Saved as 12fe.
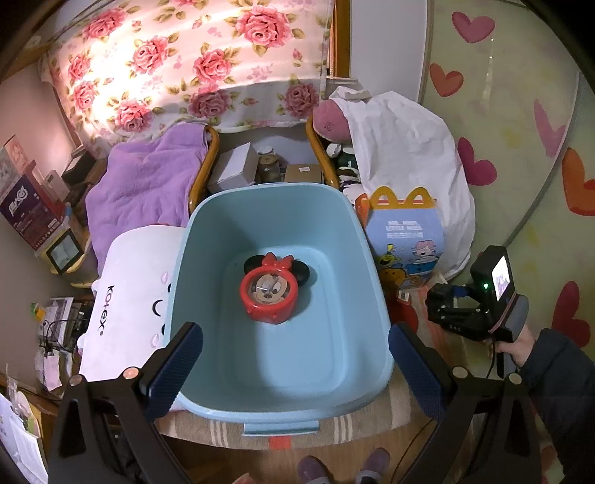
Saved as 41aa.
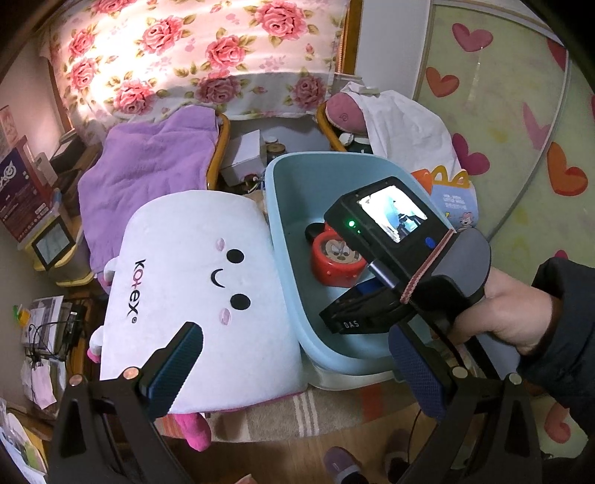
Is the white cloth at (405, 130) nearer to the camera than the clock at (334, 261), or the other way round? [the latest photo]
the clock
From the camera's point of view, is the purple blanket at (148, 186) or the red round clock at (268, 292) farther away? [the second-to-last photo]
the purple blanket
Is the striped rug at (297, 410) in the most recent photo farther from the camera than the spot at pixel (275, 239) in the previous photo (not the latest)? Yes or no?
no
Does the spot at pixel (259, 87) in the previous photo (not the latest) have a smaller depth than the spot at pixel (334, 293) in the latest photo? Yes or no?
no
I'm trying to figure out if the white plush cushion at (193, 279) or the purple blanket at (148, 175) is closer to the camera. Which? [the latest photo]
the white plush cushion
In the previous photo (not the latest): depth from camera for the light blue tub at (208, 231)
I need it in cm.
36.2 cm
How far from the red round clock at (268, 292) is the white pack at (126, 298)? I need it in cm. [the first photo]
27.2 cm
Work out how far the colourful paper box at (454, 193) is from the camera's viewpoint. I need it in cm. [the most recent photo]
34.9 cm
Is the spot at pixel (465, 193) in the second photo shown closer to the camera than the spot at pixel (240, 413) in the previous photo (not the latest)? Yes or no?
no
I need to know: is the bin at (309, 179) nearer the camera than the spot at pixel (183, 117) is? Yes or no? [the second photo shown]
yes
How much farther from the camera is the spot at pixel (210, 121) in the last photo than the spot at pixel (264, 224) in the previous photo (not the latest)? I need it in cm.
29.0 cm
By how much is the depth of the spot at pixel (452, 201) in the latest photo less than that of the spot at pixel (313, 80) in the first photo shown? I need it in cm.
41.3 cm
